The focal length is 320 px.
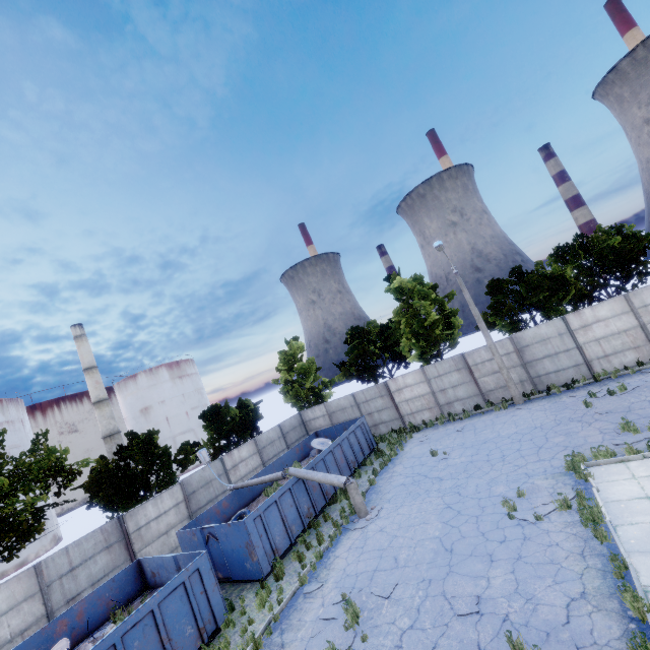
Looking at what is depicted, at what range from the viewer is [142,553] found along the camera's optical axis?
15039mm

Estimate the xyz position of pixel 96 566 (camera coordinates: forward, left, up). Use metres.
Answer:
(13.69, 9.60, -10.16)

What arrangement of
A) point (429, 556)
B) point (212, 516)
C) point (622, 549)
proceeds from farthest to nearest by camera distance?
point (212, 516)
point (429, 556)
point (622, 549)

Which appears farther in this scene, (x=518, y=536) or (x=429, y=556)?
(x=429, y=556)

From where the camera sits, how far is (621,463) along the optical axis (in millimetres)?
10070

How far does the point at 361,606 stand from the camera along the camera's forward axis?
866 centimetres

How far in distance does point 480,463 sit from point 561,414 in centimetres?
494

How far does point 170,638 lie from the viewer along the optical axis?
8984 millimetres

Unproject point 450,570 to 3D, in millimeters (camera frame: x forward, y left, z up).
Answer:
(8711, -3362, -6574)

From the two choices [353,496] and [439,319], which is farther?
[439,319]

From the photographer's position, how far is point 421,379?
22734 millimetres

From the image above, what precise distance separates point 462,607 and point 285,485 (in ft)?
27.6

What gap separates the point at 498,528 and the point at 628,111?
110m

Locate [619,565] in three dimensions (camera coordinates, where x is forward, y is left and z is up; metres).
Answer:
(6.75, -6.10, -4.99)

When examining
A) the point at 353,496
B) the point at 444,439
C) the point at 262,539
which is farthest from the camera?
the point at 444,439

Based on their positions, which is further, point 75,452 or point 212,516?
point 75,452

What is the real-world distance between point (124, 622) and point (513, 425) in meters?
16.9

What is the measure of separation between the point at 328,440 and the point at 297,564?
34.2 feet

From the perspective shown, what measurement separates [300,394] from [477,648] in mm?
22968

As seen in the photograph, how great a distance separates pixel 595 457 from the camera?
35.3 ft

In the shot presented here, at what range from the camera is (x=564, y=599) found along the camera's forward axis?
263 inches

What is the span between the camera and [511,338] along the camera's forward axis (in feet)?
64.4

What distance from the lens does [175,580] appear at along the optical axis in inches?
378
